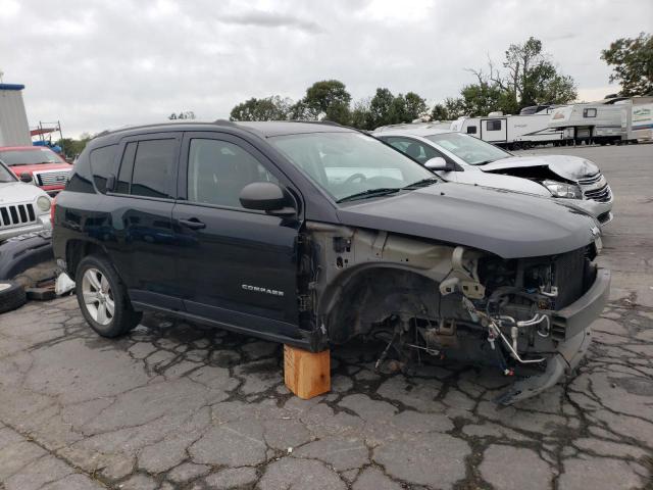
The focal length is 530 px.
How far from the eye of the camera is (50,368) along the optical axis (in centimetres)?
424

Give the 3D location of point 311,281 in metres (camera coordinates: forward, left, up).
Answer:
(3.28, 0.09, -0.22)

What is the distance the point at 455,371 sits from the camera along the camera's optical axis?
12.2 ft

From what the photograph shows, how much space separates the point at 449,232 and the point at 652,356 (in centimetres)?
211

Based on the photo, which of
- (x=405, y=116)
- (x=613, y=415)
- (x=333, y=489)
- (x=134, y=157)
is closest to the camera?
(x=333, y=489)

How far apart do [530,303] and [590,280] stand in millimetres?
817

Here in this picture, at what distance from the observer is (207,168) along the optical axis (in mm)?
3834

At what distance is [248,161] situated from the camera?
3629mm

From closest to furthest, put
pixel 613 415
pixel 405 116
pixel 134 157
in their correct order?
pixel 613 415 < pixel 134 157 < pixel 405 116

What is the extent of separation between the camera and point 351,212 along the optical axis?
311 cm

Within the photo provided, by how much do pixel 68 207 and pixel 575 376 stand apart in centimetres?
434

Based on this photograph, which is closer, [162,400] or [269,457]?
[269,457]

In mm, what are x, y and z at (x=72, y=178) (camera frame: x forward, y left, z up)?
(4910, 2350, 619)

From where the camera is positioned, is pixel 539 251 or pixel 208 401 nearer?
pixel 539 251

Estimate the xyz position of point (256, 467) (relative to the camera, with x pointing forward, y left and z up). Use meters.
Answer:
(2.79, 0.37, -1.17)

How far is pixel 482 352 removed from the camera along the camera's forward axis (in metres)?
3.18

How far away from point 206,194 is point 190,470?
6.05 ft

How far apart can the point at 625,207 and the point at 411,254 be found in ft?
27.4

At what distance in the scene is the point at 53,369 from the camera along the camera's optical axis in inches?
166

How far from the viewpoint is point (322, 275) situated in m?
3.24

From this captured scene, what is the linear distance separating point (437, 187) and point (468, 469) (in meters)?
1.91

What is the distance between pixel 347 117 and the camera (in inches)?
2867

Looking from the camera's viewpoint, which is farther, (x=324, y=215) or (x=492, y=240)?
(x=324, y=215)
